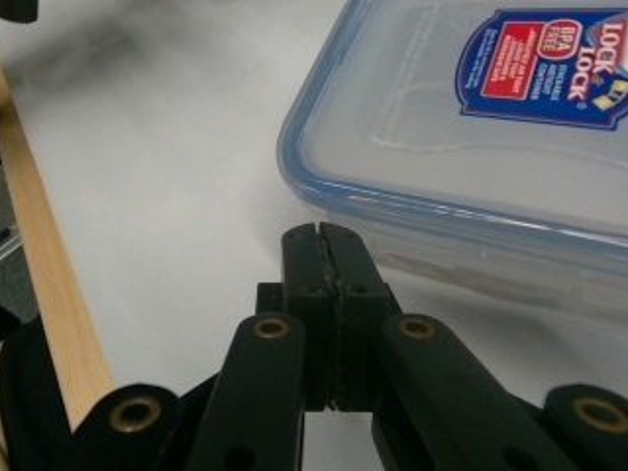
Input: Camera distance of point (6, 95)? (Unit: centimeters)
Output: 29.5 centimeters
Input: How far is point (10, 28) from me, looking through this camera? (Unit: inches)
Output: 12.2 inches
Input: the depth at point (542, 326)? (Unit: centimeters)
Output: 10.7 centimeters
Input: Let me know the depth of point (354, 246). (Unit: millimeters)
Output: 99 millimeters
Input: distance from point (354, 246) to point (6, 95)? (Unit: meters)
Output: 0.324 meters
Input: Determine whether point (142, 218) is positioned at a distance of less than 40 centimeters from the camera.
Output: yes
